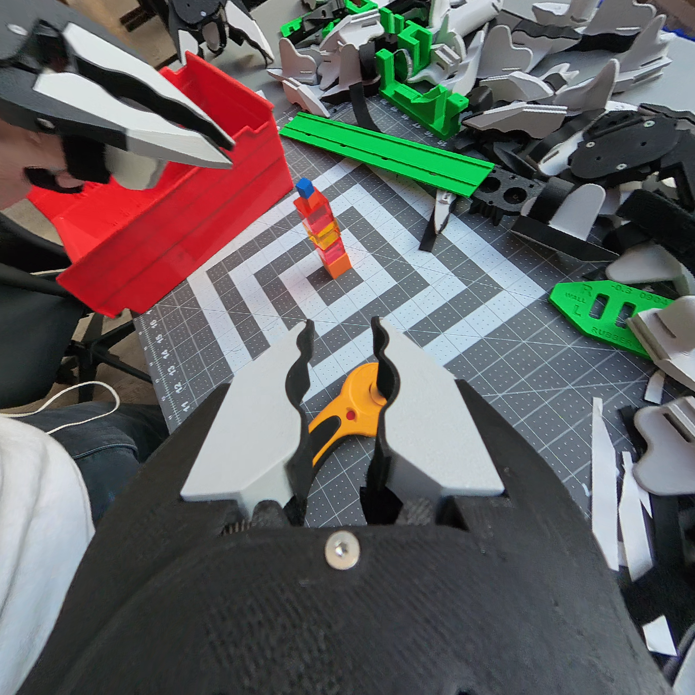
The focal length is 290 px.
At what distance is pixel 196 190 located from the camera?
0.311 meters

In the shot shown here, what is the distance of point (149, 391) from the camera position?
1304mm

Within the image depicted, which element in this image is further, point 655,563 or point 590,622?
point 655,563

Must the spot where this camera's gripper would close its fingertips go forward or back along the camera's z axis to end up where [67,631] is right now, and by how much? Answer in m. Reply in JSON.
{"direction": "back", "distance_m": 0.109}

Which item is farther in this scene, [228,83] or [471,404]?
[228,83]

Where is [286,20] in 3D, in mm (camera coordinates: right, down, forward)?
(-119, -632, 564)

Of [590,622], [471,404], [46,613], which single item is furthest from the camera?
[46,613]

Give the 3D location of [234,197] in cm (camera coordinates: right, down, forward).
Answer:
(-13.5, -17.9, 34.7)

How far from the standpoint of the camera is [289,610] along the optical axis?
1.71 inches

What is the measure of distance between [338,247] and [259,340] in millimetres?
135

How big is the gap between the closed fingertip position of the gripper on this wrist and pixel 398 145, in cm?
32.8

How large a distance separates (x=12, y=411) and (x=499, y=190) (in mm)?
2062

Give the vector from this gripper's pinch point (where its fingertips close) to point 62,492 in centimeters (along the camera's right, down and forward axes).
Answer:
(-23.3, 13.2, 8.6)

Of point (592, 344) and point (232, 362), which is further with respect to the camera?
point (232, 362)

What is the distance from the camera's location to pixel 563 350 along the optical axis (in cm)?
26.1

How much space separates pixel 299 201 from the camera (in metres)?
0.256

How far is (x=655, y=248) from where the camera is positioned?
10.08 inches

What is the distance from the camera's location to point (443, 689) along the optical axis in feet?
0.122

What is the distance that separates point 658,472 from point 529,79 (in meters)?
0.410

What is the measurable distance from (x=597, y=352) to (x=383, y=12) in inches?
22.00

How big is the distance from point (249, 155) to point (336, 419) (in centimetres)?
30.2

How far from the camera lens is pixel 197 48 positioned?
48.7cm

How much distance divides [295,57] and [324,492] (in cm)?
61.0

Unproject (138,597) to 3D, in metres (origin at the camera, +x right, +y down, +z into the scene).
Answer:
(-0.032, 0.038, 0.045)

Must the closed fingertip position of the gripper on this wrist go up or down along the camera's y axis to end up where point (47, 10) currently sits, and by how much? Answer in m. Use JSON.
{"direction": "up", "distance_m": 0.187}

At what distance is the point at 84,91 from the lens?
170 mm

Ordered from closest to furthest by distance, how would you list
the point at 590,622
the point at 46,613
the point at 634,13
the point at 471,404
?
the point at 590,622, the point at 471,404, the point at 46,613, the point at 634,13
